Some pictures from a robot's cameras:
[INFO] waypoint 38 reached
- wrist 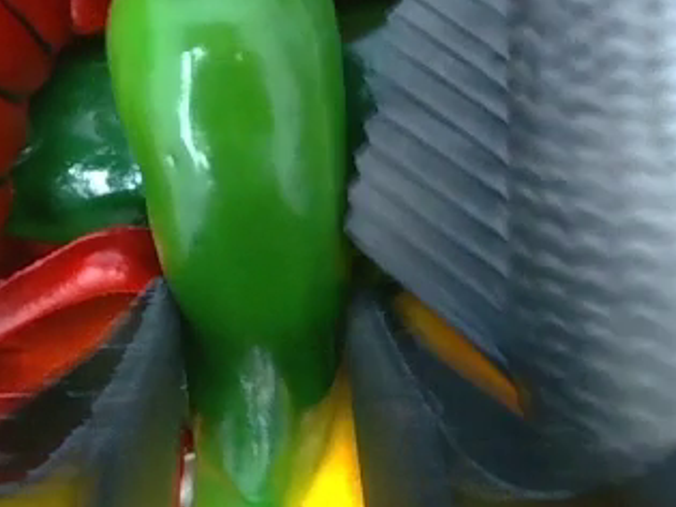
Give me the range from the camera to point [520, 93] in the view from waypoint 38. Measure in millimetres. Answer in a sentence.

From where the picture was taken, point [520, 93] in the view from waypoint 38 is about 110mm away.

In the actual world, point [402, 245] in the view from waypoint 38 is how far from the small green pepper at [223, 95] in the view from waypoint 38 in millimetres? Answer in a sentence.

The segment joining point [402, 245] in the view from waypoint 38 and the small green pepper at [223, 95] in the view from waypoint 38 has a length of 33mm.

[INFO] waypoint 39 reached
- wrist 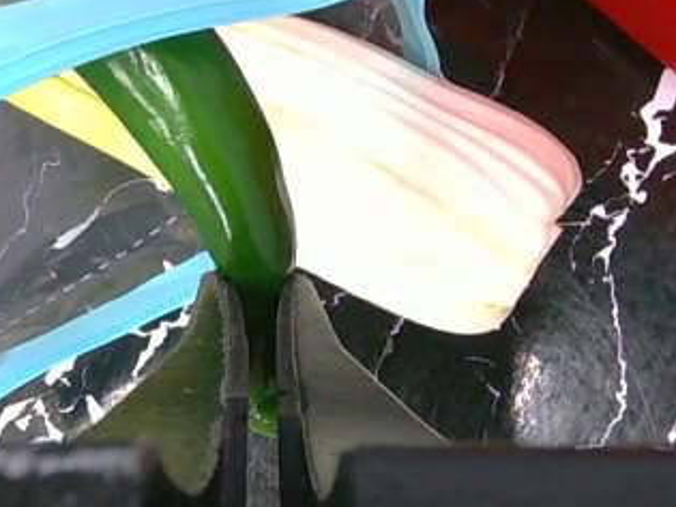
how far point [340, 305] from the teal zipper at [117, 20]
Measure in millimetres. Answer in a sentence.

Going straight from point [340, 305] to the teal zipper at [117, 20] covers 139mm.

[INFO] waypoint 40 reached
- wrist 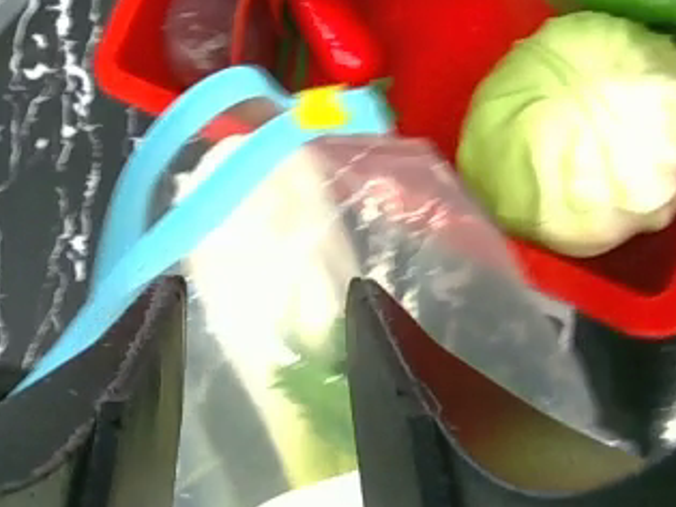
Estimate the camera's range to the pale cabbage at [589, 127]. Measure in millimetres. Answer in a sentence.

The pale cabbage at [589, 127] lies at roughly 305mm from the camera.

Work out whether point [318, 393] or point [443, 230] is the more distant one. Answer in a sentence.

Measured from the camera, the farther of point [318, 393] and point [443, 230] is point [318, 393].

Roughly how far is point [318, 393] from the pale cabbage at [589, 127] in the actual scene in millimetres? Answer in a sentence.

A straight line from point [318, 393] to the pale cabbage at [589, 127] would be 134mm long.

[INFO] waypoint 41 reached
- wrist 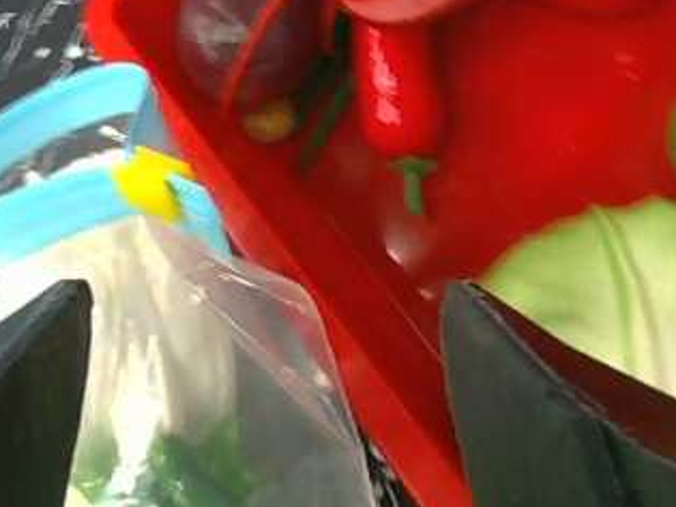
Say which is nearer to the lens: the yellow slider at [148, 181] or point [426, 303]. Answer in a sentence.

Between point [426, 303] and the yellow slider at [148, 181], the nearer to the camera turns out to be the yellow slider at [148, 181].

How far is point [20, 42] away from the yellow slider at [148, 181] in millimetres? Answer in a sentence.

The Euclidean distance from point [20, 42] to the yellow slider at [148, 181] measures 330mm.

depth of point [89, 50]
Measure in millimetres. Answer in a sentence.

Point [89, 50] is at a depth of 409mm.

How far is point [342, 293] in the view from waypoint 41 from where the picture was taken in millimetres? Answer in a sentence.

The depth at point [342, 293] in the view from waypoint 41 is 275mm.

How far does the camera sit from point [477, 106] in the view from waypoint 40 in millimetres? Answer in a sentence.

Seen from the camera, point [477, 106] in the view from waypoint 40 lies at a depth of 341mm.

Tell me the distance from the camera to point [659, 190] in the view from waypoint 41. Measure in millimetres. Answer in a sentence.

The estimated depth of point [659, 190] in the view from waypoint 41 from the camera is 297mm.

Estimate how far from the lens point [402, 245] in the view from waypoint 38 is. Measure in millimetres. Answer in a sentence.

Along the camera's viewing axis, point [402, 245] in the view from waypoint 38 is 118mm out.

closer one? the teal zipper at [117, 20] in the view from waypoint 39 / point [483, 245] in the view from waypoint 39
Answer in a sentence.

For the teal zipper at [117, 20] in the view from waypoint 39 versus point [483, 245] in the view from waypoint 39, closer to the camera is the teal zipper at [117, 20] in the view from waypoint 39.

